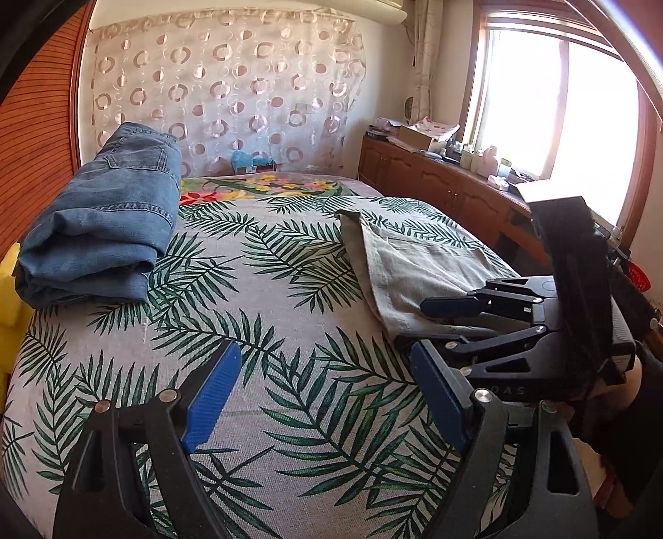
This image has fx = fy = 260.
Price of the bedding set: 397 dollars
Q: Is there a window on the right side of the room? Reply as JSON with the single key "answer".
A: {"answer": "yes"}
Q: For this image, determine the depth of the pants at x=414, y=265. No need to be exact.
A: about 27 cm
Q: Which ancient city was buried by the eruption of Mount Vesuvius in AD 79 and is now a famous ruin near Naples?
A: Pompeii
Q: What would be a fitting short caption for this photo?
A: Grippers at work folding clothes in a sunny bedroom.
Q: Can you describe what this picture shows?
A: A wrist or hand-held gripper camera looks across a bed with a leaf-patterned sheet, where folded denim and a flat piece of beige-grey cloth lie near another black gripper, with a wooden cabinet and a bright window behind.
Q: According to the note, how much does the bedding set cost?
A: The bedding set costs 397 dollars.
